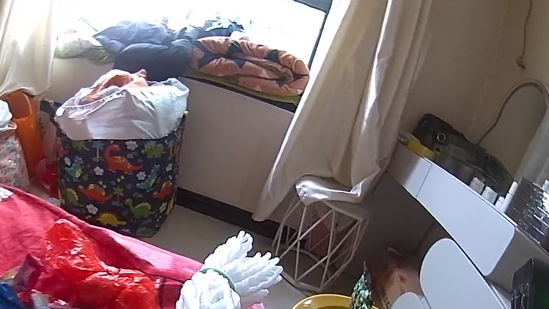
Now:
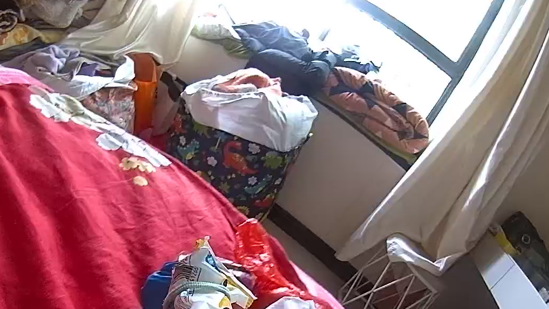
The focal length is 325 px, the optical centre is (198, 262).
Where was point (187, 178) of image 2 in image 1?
[25, 202]
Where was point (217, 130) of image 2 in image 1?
[92, 140]
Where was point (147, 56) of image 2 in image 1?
[18, 92]
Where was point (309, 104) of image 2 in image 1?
[178, 84]
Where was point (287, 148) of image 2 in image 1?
[164, 133]
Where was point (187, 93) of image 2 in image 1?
[58, 116]
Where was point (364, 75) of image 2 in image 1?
[228, 37]
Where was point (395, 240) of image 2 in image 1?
[303, 183]
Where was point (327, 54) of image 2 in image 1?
[187, 30]
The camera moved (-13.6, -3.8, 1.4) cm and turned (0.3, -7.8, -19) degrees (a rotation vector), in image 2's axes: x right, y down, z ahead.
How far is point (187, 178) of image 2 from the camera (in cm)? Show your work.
Same point in image 1: (25, 202)
Lens distortion: too large to triangulate
Estimated depth ≈ 43.2 cm
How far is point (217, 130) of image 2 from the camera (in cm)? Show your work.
Same point in image 1: (92, 140)
Lens distortion: too large to triangulate
Estimated depth ≈ 107.0 cm
